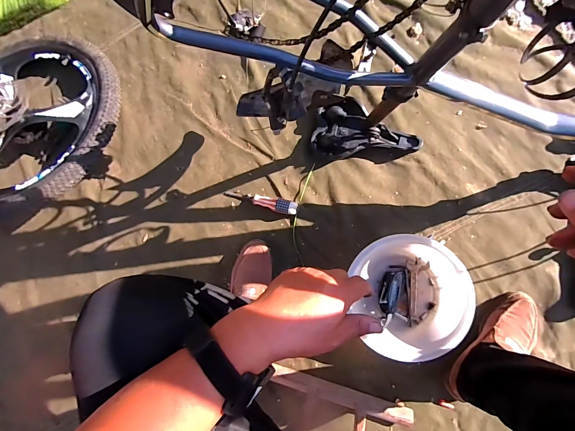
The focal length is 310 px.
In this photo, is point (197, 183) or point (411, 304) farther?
point (197, 183)

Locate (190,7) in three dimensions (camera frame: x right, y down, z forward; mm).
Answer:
(-256, -547, 806)

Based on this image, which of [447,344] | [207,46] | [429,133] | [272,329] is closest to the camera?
[272,329]

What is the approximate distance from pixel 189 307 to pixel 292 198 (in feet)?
1.438

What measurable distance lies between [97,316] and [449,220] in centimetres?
69.1

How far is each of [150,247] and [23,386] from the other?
0.510 m

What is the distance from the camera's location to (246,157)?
776 millimetres

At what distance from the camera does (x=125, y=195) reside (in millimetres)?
804

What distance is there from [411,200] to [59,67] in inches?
38.30

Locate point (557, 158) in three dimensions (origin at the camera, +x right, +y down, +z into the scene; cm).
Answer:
(58.9, -12.5, 66.8)

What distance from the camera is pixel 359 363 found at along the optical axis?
705 mm

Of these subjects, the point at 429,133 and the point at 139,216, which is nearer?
the point at 429,133

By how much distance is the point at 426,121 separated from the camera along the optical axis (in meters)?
0.719

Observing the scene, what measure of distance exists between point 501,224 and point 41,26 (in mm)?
1257

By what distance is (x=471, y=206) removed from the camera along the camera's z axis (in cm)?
69.4

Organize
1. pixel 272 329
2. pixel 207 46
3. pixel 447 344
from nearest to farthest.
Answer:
pixel 272 329 → pixel 207 46 → pixel 447 344

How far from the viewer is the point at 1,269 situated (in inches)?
34.42

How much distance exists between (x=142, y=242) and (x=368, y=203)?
0.578 metres

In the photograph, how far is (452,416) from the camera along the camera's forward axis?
2.163 ft

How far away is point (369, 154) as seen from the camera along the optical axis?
2.398ft

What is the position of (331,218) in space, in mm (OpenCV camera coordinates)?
(107, 8, 739)

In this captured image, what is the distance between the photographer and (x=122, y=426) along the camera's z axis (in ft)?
0.785
